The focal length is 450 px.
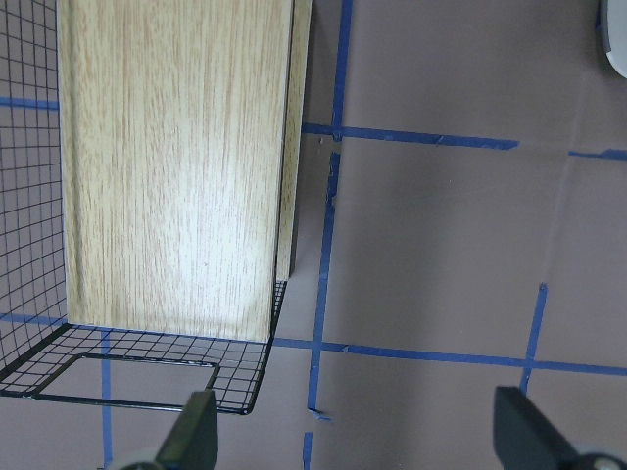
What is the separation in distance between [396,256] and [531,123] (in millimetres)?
190

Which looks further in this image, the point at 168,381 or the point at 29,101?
the point at 168,381

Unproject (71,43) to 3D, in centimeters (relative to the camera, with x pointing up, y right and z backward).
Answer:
(13.1, -17.0, -31.0)

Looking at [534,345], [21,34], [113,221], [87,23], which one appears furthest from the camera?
[534,345]

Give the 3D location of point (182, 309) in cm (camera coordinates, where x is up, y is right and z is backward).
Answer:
(-6.0, -10.6, -35.7)

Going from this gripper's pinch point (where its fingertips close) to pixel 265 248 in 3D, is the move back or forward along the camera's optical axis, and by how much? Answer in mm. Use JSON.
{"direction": "forward", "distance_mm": 210}

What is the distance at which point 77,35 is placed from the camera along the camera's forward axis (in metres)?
0.305

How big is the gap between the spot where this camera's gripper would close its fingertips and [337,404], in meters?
0.395

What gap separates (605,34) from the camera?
1.401 ft

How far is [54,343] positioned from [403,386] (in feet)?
1.303

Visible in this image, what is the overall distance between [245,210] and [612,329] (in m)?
0.432

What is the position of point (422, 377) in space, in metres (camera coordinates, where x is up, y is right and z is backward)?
(-0.164, 0.120, -0.519)

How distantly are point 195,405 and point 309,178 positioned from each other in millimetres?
352

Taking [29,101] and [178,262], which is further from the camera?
[29,101]

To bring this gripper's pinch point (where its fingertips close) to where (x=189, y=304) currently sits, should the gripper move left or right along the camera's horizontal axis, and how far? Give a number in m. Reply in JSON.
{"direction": "left", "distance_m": 0.113}

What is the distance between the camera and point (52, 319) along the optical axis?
513 mm

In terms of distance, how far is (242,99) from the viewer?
0.325 meters

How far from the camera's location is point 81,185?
34.1 centimetres

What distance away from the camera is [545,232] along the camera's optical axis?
1.573ft

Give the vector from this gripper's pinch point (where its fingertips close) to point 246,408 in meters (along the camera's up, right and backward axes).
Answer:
(-0.061, -0.061, -0.150)

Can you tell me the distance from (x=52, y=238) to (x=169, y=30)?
0.311m

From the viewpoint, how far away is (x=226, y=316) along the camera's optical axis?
14.81 inches

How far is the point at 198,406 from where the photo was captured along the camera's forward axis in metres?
0.136

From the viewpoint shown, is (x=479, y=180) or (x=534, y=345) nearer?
(x=479, y=180)

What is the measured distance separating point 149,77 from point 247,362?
33.3cm

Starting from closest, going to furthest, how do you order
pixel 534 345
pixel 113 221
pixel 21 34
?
1. pixel 113 221
2. pixel 21 34
3. pixel 534 345

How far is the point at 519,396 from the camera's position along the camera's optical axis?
0.136 meters
